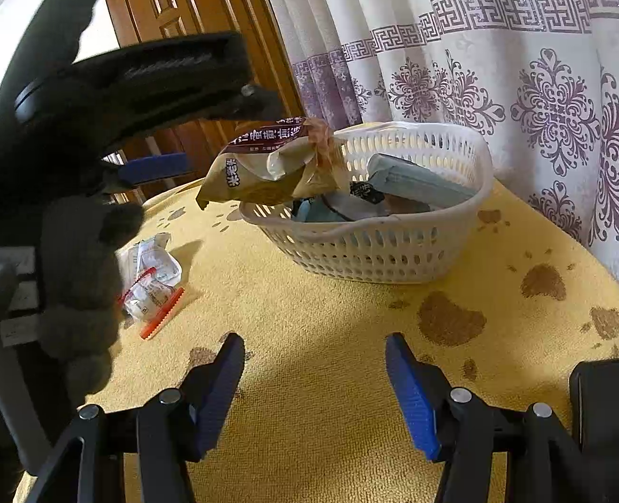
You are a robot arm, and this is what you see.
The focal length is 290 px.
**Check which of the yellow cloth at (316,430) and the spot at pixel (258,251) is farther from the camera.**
spot at pixel (258,251)

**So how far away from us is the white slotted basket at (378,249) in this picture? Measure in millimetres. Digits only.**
153

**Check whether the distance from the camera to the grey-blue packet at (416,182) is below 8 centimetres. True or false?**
False

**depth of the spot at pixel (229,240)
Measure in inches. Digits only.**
12.7

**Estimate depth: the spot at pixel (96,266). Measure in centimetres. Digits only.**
9.3

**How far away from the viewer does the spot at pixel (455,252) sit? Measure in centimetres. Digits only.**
15.5

